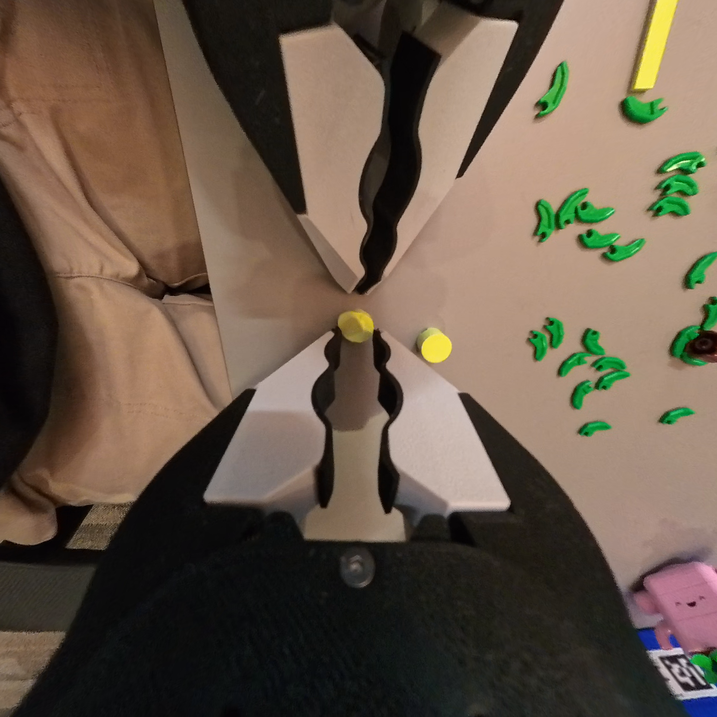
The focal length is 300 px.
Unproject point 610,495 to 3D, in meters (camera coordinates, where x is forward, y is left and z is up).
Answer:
(0.217, -0.182, -0.099)

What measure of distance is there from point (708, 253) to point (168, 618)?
0.834ft

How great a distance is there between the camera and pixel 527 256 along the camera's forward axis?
6.14 inches

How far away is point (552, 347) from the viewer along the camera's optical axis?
17.4 cm

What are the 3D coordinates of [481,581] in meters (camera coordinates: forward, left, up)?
(0.048, -0.020, -0.036)

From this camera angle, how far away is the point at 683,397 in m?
0.188

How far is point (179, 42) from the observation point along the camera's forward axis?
0.400 ft

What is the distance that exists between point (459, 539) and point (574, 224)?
16.2 centimetres

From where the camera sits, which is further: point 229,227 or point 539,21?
point 229,227

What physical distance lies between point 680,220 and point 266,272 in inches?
8.30

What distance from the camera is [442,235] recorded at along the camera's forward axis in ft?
0.496

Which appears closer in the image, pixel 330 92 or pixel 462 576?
pixel 462 576

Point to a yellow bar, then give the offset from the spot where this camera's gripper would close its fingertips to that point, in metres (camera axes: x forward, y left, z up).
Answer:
[655, 42], offset (-0.030, -0.121, 0.114)

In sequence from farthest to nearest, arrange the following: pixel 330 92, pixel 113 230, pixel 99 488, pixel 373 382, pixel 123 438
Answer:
pixel 99 488
pixel 123 438
pixel 113 230
pixel 373 382
pixel 330 92

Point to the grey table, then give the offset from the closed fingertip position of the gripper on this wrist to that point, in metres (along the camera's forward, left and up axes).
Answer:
[485, 271], offset (0.006, -0.067, 0.031)

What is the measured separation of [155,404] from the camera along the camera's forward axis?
0.768 ft

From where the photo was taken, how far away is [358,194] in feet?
0.317

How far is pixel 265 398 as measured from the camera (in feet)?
0.297

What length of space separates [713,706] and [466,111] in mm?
430
